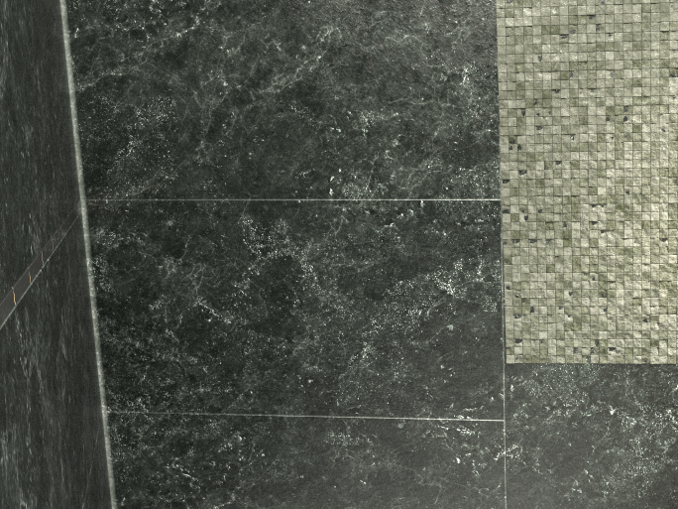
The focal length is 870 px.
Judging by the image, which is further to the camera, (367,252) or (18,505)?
(367,252)

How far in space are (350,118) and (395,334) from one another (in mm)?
534

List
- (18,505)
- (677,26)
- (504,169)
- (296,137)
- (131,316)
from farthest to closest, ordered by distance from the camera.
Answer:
(131,316)
(296,137)
(504,169)
(677,26)
(18,505)

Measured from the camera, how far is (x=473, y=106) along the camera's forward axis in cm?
199

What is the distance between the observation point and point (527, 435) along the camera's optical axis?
2.10 m

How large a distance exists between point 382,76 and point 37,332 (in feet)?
3.14

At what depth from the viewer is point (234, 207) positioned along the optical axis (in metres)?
2.20

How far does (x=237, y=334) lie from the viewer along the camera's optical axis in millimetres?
2261

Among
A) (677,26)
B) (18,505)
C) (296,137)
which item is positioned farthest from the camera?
(296,137)

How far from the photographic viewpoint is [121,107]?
2227mm

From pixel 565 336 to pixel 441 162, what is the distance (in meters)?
0.51

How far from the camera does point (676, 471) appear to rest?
2013 millimetres

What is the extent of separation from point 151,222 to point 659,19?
1.31 metres

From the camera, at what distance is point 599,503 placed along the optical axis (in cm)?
208

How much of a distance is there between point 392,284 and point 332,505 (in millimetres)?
610

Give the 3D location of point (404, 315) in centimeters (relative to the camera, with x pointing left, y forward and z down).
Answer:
(-16, 213, 15)

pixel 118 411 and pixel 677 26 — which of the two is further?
pixel 118 411

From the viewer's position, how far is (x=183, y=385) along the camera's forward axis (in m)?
2.33

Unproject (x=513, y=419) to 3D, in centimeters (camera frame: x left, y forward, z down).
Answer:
(-43, 210, 41)

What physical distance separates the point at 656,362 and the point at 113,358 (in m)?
1.37

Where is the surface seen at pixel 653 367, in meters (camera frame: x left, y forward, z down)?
(-0.75, 1.98, 0.27)

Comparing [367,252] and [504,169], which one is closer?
[504,169]

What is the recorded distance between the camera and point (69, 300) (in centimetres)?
192
